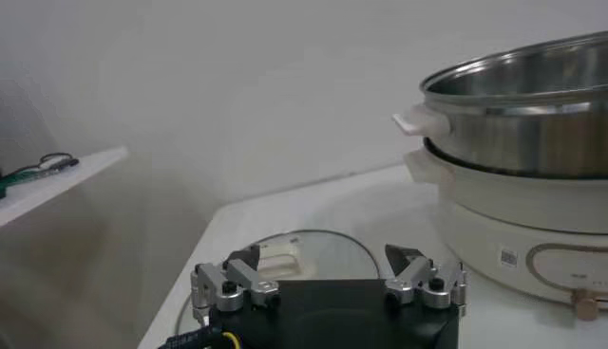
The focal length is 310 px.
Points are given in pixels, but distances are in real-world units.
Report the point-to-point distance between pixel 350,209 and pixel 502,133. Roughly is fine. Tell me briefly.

About 356mm.

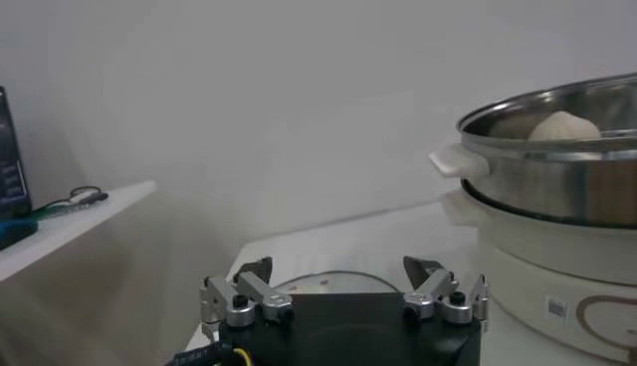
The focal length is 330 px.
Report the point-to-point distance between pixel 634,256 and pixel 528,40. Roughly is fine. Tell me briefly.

About 521mm.

